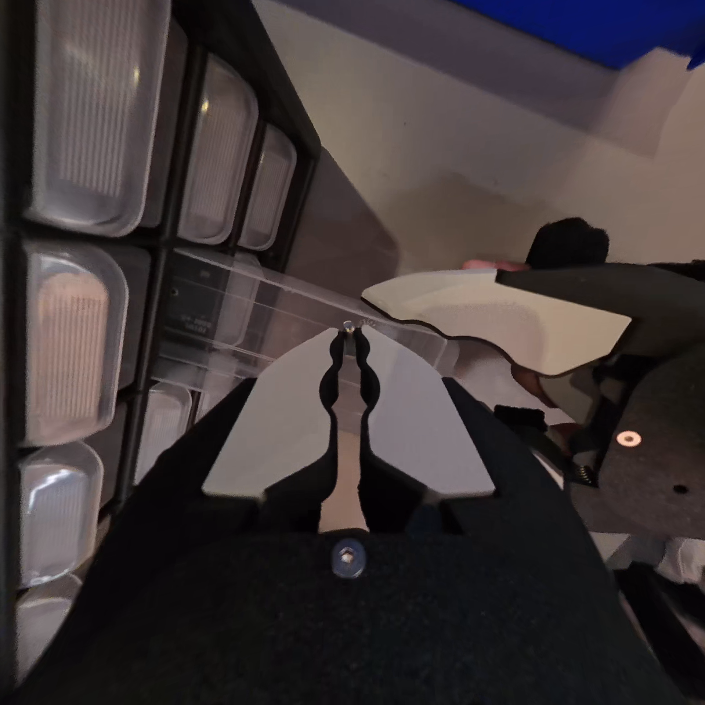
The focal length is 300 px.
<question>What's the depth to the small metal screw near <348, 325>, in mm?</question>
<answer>131mm</answer>
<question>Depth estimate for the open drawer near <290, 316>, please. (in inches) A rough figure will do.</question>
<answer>6in</answer>
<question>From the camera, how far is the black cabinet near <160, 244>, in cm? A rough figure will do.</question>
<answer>10cm</answer>
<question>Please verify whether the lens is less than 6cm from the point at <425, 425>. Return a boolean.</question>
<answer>False</answer>
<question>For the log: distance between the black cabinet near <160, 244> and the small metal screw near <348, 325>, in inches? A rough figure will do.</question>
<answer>3in</answer>
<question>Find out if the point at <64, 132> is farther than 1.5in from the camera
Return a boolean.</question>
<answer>True</answer>
